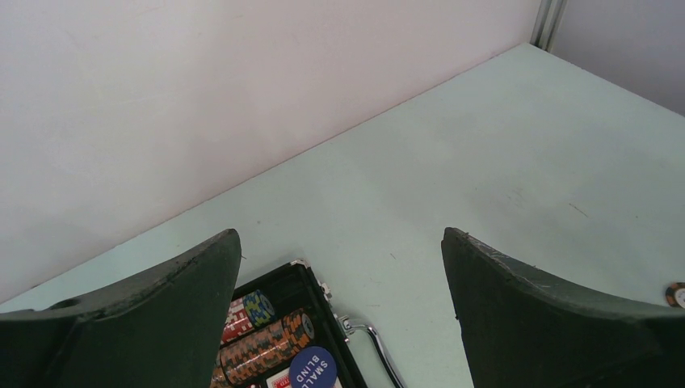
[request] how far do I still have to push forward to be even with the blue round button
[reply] 0.6 centimetres
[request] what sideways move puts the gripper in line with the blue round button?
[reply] 2.9 centimetres left
